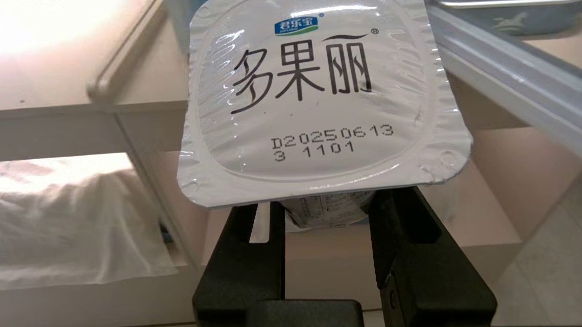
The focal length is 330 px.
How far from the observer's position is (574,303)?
1106mm

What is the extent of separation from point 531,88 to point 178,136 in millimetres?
464

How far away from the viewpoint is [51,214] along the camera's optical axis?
0.793 m

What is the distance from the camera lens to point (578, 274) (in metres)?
1.169

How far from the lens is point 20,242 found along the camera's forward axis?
32.54 inches

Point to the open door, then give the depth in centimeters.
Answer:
[519, 78], 35.9 centimeters

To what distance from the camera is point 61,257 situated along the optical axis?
0.835 metres

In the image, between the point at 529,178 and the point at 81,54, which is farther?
the point at 529,178

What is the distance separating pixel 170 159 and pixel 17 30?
0.411 metres

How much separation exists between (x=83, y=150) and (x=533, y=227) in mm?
955

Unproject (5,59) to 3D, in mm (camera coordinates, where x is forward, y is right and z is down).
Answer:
(582, -495, -181)

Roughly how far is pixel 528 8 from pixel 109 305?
1.212 m

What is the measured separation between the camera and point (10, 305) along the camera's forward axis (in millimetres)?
930

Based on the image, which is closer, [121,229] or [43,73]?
[43,73]

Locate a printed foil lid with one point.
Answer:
(315, 87)

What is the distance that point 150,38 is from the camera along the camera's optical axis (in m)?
0.608

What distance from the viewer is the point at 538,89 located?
0.340 m

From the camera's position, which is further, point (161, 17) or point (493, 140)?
point (493, 140)

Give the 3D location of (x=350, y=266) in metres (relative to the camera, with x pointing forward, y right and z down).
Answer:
(0.868, 0.155, 0.269)
